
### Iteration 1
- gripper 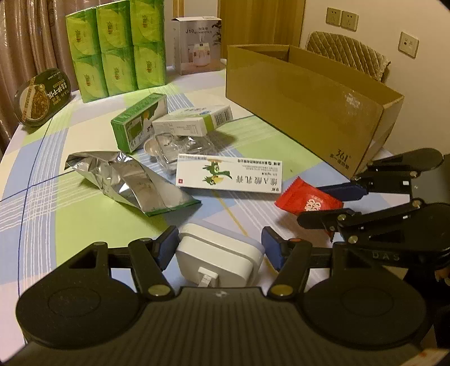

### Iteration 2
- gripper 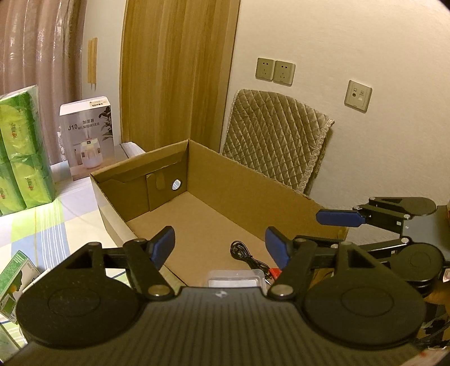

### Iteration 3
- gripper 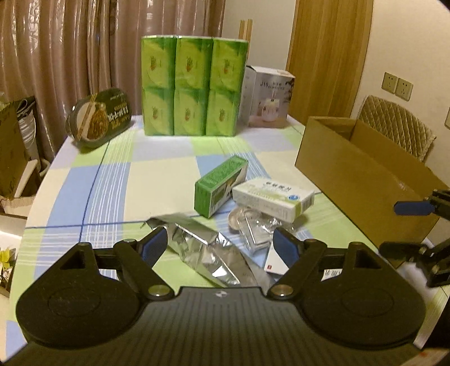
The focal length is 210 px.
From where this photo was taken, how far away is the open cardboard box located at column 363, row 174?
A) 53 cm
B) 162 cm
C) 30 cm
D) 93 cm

C

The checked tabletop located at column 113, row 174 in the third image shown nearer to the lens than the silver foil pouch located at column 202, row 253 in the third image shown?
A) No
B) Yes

A

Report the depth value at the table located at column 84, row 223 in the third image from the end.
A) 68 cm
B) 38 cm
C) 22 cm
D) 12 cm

C

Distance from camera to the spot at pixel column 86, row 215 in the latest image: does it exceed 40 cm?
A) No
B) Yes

A

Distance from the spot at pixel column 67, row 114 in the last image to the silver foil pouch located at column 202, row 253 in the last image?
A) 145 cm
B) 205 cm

A

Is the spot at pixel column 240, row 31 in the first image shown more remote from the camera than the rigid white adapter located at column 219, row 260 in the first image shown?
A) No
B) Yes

B

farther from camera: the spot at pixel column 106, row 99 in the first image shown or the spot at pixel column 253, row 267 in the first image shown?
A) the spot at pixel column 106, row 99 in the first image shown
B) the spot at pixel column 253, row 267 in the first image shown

A

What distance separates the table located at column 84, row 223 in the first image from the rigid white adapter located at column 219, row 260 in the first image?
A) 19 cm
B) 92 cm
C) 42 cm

A

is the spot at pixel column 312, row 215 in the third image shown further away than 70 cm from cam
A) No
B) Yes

A

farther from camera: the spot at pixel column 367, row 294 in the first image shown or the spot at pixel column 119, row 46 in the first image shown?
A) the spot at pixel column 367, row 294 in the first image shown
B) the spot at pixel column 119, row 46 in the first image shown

B

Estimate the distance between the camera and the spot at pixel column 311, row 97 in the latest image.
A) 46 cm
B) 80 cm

B

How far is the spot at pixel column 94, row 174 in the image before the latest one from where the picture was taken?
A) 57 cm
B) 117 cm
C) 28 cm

C

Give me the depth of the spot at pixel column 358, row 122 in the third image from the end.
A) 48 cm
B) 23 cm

B

